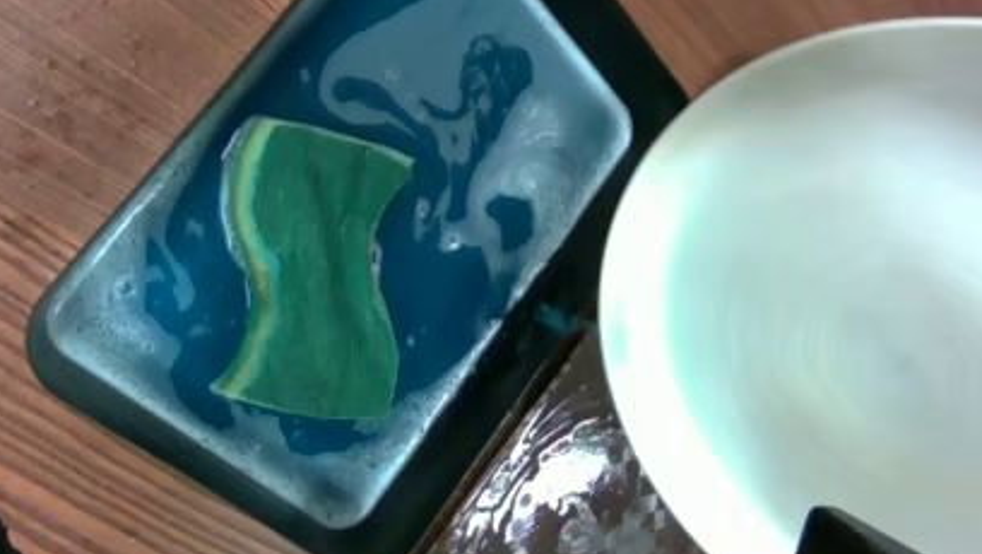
Prompt: Pushing it toward the image centre, which direction does the green sponge go: right or left?
Response: right

Prompt: A card covers exactly one half of the image, left or right. Which half must it be if the green sponge is showing?
Response: right

